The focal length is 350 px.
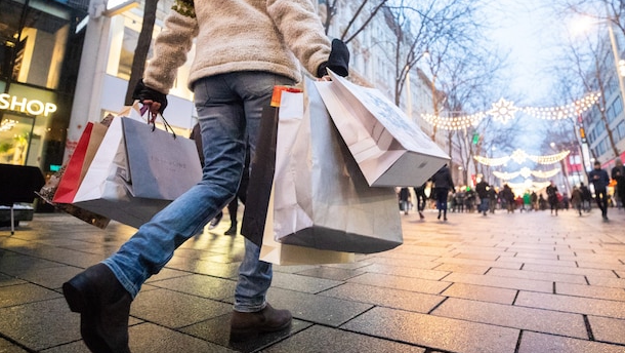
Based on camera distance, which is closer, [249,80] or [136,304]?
[249,80]

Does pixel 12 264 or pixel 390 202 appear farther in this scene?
pixel 12 264

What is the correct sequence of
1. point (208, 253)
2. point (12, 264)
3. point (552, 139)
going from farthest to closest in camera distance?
point (552, 139)
point (208, 253)
point (12, 264)

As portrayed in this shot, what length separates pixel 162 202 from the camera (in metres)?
1.77

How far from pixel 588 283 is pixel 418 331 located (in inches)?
77.2

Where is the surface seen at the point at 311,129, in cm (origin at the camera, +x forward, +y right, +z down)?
(119, 0, -16)

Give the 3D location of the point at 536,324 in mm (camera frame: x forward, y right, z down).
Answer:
(1745, 1137, 751)

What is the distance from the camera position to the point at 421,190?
13687mm

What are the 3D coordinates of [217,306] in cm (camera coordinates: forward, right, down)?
(199, -54, 74)

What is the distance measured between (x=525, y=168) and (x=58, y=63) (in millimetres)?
42272

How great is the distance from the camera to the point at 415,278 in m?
2.84

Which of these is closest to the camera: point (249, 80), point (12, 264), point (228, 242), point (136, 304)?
point (249, 80)

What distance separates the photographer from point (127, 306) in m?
1.13

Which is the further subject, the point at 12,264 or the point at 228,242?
the point at 228,242

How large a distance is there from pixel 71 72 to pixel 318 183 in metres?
13.2

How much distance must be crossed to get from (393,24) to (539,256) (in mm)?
13478

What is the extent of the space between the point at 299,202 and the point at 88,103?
12693mm

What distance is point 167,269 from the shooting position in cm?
298

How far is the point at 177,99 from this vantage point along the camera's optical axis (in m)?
13.6

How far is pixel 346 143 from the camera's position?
119 centimetres

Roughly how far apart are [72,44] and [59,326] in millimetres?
12822

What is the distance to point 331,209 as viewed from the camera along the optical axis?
114cm

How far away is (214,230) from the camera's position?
6.44m
